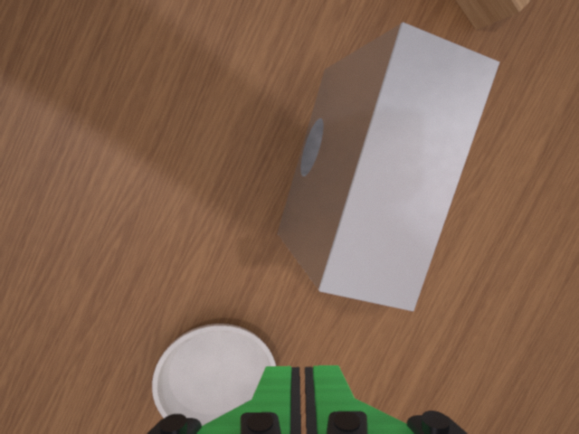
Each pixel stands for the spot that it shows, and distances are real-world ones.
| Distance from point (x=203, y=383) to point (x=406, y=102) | 24 cm |
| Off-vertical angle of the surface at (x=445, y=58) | 90 deg |
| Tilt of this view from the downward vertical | 16 deg |
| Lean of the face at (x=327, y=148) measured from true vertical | 0 deg |
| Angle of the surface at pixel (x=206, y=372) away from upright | 90 deg |
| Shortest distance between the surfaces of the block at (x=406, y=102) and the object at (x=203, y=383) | 7 cm |
